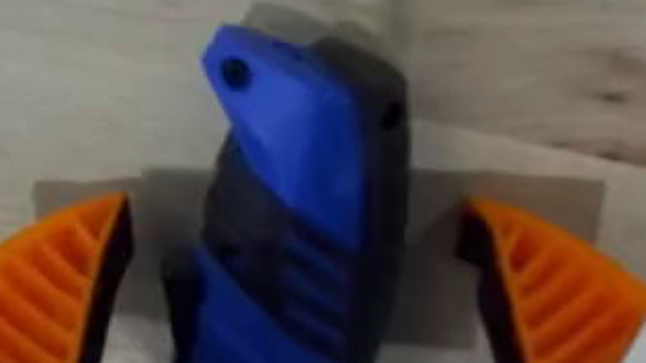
Which is further into the scene, the spot at pixel <466, 95> or the spot at pixel <152, 323>? -> I think the spot at pixel <152, 323>.
How far is it from the spot at pixel <152, 323> over to the spot at pixel <429, 91>? -> Around 10.1 centimetres, point to point.
From the spot at pixel <466, 95>, how far is the spot at pixel <212, 95>? -> Approximately 6.2 centimetres.
